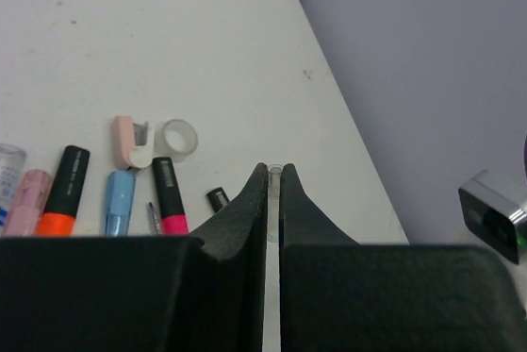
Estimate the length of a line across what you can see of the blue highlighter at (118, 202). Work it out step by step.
True size ~ 2.6 cm
Endpoints: (105, 202), (132, 204)
Apparent size = sqrt((132 - 105)**2 + (204 - 202)**2) = 27 px
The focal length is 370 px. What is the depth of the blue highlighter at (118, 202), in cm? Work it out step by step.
Distance = focal length * true size / apparent size = 370 * 2.6 / 27 = 35.6 cm
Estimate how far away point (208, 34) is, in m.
0.604
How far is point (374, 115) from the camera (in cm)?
82.6
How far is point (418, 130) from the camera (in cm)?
76.6
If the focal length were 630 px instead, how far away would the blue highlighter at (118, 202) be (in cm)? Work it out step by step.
Distance = focal length * true size / apparent size = 630 * 2.6 / 27 = 60.7 cm
